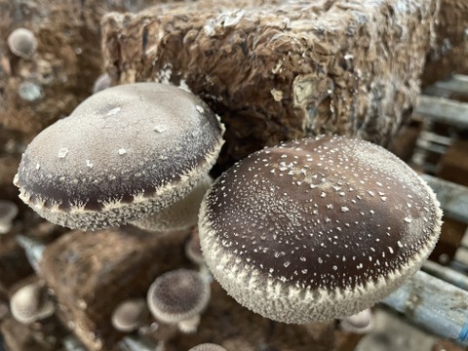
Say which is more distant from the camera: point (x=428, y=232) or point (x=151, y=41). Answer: Point (x=151, y=41) sits farther back.
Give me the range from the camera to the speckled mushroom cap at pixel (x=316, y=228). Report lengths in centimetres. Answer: About 20.6 cm from the camera.
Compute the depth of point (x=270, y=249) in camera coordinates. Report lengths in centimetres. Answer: Roughly 20.6 cm from the viewpoint.
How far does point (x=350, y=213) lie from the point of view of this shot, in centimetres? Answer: Close to 20.8 cm.
